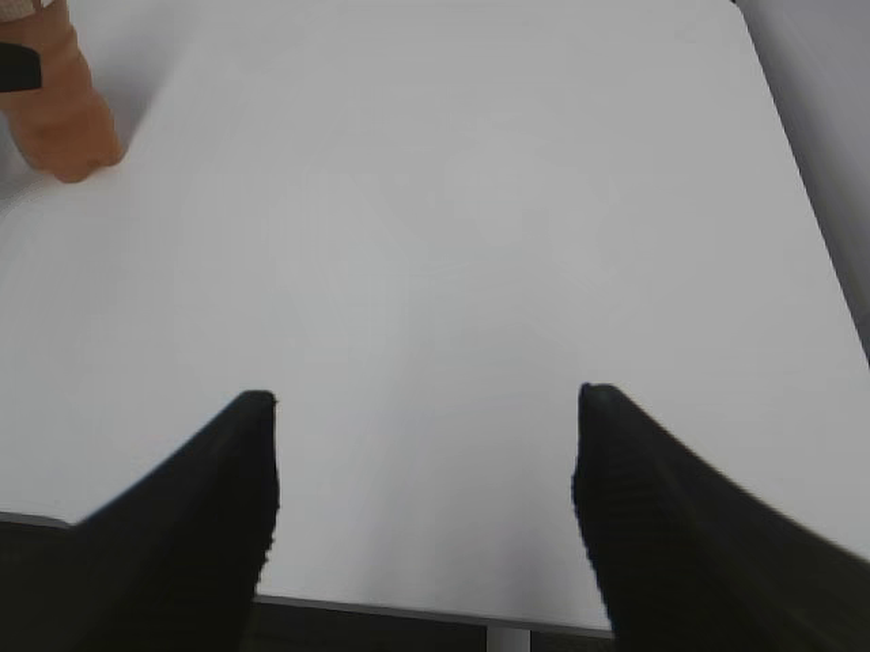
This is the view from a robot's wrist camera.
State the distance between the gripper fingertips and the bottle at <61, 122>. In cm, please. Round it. 39 cm in a straight line.
